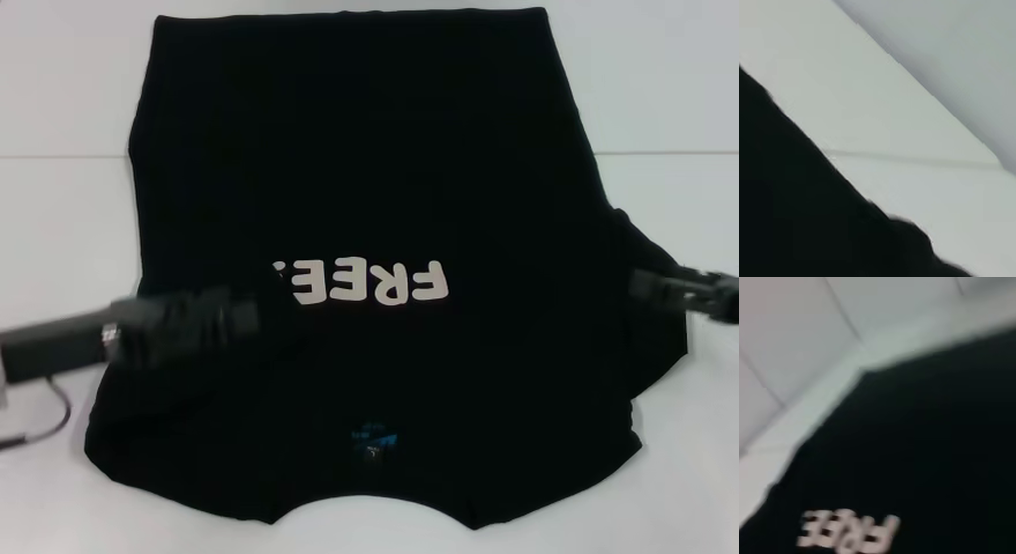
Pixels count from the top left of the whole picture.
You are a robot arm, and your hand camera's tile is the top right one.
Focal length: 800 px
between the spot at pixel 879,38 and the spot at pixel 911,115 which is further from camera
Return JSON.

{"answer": "spot at pixel 879,38"}

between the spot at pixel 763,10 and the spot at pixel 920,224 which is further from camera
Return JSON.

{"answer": "spot at pixel 763,10"}

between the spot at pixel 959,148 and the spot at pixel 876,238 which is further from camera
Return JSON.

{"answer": "spot at pixel 959,148"}

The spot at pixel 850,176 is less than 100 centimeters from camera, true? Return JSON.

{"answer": true}

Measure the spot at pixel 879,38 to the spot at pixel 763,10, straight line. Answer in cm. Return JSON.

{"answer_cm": 22.6}

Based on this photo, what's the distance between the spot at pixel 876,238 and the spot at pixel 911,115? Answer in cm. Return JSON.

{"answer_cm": 33.1}

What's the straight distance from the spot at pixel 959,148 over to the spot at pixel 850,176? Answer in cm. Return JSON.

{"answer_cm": 25.7}

